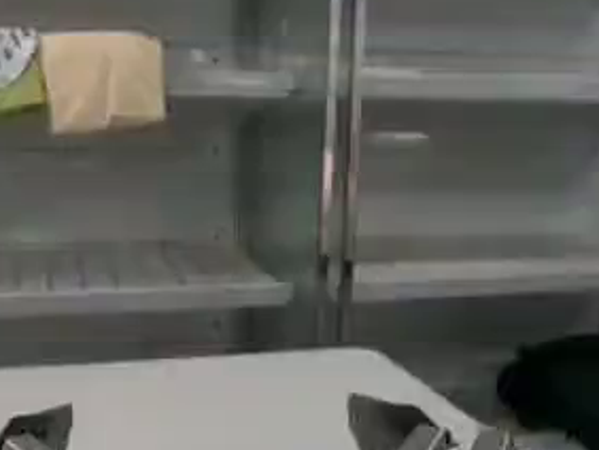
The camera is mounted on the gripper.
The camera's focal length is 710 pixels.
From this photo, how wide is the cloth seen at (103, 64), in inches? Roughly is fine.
7 inches, roughly.

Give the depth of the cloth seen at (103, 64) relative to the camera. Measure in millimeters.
Estimated at 1130 millimeters.

